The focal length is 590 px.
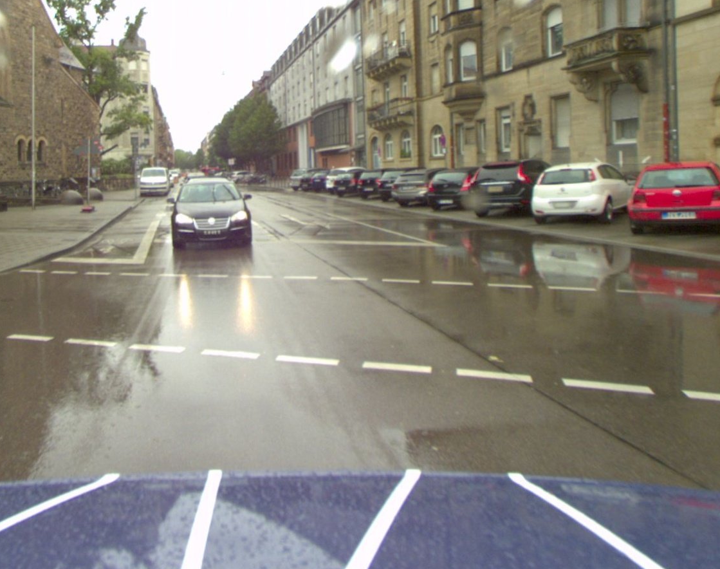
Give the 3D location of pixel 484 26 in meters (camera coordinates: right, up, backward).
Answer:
(5.93, 12.81, -29.73)

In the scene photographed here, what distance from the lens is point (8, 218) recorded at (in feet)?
61.1

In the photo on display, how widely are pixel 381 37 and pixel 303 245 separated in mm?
33717

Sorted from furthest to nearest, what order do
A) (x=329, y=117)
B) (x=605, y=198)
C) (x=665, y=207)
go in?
(x=329, y=117) → (x=605, y=198) → (x=665, y=207)

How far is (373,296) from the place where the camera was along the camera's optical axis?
8136 millimetres

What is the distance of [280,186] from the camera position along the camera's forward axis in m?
49.6

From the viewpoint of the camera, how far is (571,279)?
1605cm

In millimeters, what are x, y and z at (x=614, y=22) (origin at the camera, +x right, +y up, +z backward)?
(8667, 9302, -22180)

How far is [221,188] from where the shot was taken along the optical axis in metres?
13.9

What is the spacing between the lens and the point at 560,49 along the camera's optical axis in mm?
26877

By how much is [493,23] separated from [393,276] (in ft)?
77.2

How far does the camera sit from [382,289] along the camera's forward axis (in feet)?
28.0

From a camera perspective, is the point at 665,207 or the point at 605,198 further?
the point at 605,198

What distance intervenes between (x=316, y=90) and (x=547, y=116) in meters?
42.7

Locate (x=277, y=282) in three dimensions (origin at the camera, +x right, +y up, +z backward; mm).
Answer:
(-1341, 31, -9176)

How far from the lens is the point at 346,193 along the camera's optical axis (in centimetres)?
3375

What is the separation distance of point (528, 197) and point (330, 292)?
35.9 ft

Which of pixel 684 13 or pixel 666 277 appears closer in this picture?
pixel 666 277

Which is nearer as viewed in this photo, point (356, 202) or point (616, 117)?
point (616, 117)

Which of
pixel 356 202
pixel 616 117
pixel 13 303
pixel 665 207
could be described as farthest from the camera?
pixel 356 202

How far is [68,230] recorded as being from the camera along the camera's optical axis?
15775mm

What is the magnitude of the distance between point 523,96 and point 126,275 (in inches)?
885

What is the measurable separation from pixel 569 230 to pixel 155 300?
37.4 ft
